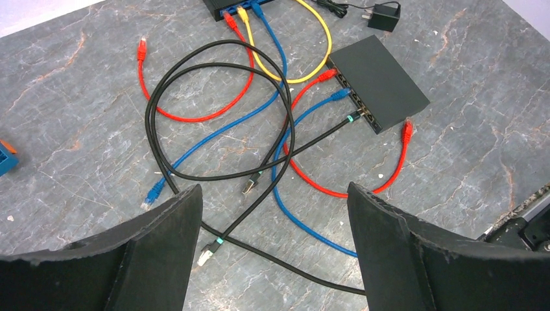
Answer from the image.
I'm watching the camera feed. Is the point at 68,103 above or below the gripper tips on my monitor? In the picture, the point at 68,103 is above the gripper tips.
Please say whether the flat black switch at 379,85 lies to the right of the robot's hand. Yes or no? Yes
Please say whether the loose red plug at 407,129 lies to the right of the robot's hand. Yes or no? Yes
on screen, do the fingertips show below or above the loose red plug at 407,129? In the image, the fingertips are below the loose red plug at 407,129.
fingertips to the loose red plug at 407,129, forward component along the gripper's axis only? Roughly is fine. Around 24 centimeters to go.
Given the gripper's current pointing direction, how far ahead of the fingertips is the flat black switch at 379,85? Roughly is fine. Around 30 centimeters forward.
